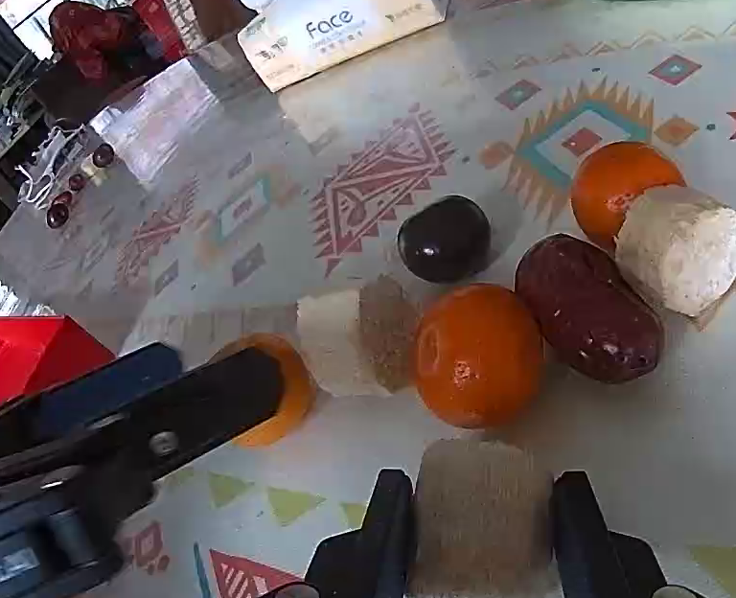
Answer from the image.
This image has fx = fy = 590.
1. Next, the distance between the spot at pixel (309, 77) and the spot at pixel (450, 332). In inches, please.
13.0 inches
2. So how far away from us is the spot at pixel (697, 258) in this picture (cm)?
11.4 centimetres
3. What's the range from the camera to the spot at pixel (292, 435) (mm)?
185 millimetres
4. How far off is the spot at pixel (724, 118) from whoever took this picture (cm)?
17.2 centimetres
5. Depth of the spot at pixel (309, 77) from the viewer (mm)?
409 millimetres
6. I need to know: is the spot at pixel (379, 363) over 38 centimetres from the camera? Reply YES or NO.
NO
